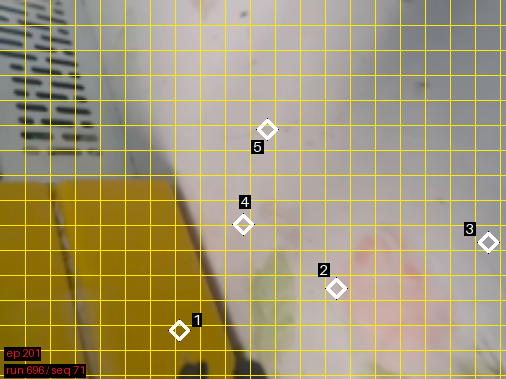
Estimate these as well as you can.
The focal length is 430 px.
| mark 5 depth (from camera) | 21.5 centimetres |
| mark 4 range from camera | 23.0 centimetres |
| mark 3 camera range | 14.9 centimetres |
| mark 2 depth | 19.1 centimetres |
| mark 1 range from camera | 22.1 centimetres |
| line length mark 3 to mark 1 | 14.1 centimetres |
